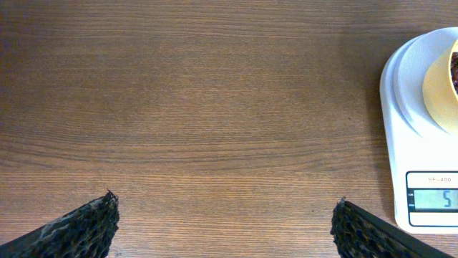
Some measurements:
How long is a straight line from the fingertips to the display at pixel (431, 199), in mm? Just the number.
253
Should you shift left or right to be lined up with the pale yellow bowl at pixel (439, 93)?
right
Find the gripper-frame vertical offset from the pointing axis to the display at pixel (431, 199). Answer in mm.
95 down
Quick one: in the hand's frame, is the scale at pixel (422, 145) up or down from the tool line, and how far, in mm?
50 down
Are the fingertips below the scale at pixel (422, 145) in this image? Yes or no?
Yes
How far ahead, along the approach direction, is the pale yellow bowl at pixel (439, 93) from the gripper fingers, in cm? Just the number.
14.0
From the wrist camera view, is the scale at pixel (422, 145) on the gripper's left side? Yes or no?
No
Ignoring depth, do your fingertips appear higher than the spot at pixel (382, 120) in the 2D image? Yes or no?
No
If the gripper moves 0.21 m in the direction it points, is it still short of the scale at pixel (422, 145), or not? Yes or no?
No
